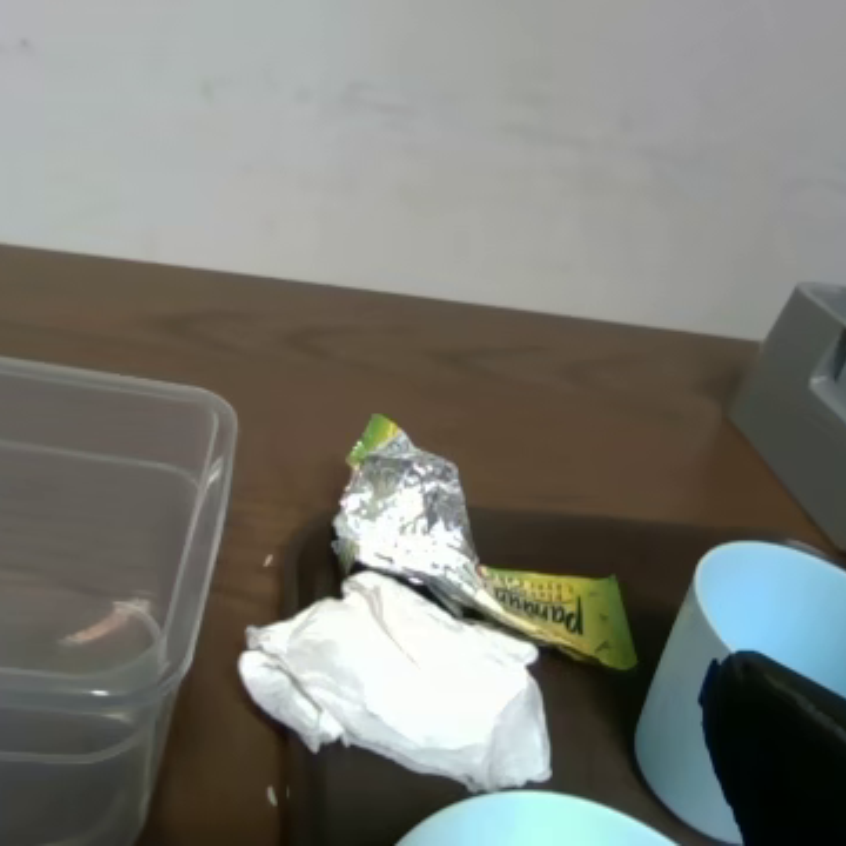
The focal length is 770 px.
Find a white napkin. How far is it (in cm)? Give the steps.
Location: (384, 677)
Opposite edges: (247, 638), (542, 710)
Size in the image = sqrt((542 - 247)^2 + (710 - 638)^2) = 304 px
Actual size: about 11.4 cm
Distance = focal length * actual size / size in the image = 770 * 11.4 / 304 = 28.9 cm
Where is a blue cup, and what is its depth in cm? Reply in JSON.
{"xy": [776, 602], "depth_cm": 27.3}
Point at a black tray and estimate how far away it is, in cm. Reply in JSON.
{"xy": [358, 800], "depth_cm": 25.6}
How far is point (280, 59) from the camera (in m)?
0.529
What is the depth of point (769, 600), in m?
0.273
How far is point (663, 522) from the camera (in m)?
0.415
